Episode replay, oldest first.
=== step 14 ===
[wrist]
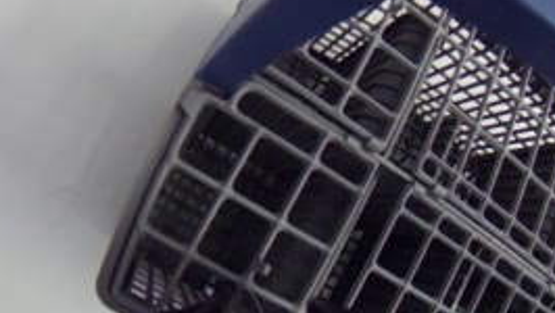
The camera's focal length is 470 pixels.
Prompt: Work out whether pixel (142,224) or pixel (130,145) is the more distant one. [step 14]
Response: pixel (130,145)

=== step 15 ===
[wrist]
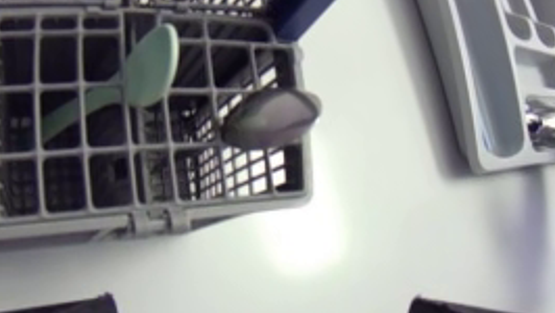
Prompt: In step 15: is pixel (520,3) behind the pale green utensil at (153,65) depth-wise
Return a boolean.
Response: true

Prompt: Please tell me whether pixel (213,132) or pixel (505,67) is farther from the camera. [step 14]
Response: pixel (505,67)

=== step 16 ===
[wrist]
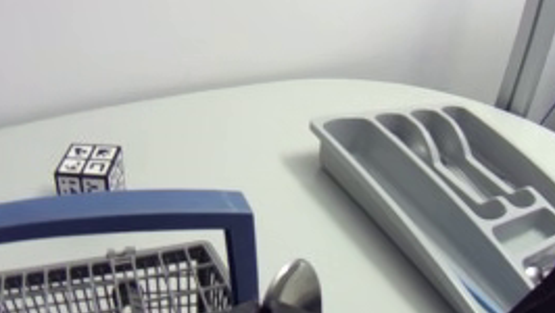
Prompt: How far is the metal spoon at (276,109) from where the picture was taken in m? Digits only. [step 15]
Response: 0.153

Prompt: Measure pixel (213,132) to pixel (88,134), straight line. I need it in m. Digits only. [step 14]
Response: 0.127

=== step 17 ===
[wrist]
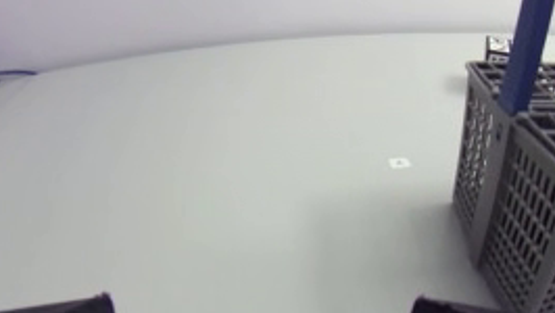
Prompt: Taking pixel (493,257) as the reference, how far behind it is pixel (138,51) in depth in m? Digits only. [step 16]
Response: 0.251

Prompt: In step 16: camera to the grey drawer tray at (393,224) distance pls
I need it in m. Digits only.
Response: 0.486

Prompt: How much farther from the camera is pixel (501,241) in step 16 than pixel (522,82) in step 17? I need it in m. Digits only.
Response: 0.269

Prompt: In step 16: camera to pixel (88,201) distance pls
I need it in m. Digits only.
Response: 0.172

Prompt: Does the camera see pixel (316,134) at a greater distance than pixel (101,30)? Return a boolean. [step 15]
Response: true

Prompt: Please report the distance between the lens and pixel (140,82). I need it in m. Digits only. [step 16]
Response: 0.729

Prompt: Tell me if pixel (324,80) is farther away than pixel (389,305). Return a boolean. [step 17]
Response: true

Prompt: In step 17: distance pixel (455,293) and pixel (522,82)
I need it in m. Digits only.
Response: 0.143

